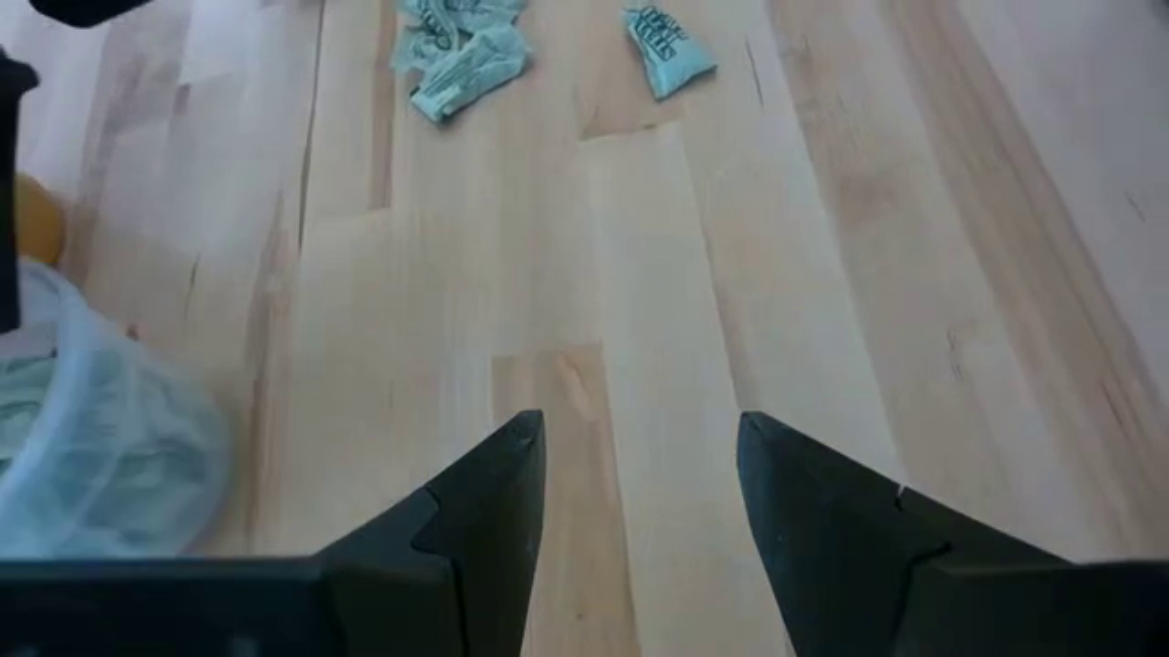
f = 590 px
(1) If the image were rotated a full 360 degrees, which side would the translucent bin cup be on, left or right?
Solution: Left.
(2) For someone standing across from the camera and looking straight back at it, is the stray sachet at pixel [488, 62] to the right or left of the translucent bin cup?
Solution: Left.
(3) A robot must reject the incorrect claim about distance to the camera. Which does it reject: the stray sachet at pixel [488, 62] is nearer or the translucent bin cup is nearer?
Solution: The stray sachet is nearer.
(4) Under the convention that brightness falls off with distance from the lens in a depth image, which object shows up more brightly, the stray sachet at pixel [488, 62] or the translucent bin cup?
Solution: The translucent bin cup.
